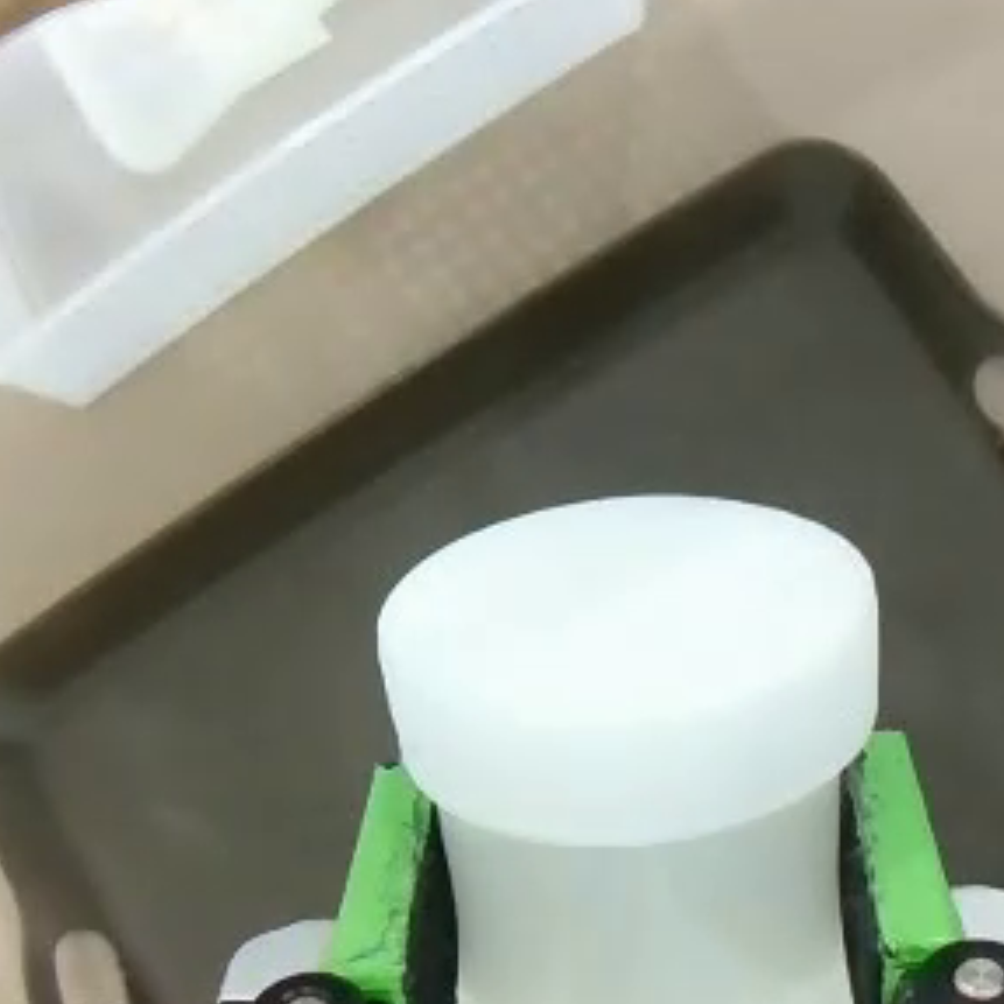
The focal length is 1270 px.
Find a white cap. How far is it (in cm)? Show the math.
Position in the image: (613, 669)
Endpoints: (383, 671), (876, 671)
Apparent size = 876 - 383 = 493 px
Actual size ≈ 5.1 cm
Depth = focal length * actual size / apparent size = 1270 * 5.1 / 493 = 13.1 cm
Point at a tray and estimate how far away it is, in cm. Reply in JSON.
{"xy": [173, 739], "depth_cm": 42.8}
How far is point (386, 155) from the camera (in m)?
0.434
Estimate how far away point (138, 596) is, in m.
0.425
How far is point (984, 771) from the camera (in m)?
0.400
